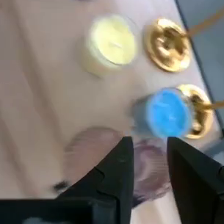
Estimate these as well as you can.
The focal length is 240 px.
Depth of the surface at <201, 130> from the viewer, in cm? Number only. 29
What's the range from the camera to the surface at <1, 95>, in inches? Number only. 13
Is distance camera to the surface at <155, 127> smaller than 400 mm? yes
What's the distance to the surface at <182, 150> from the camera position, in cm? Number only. 9
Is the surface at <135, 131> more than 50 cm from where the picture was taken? no
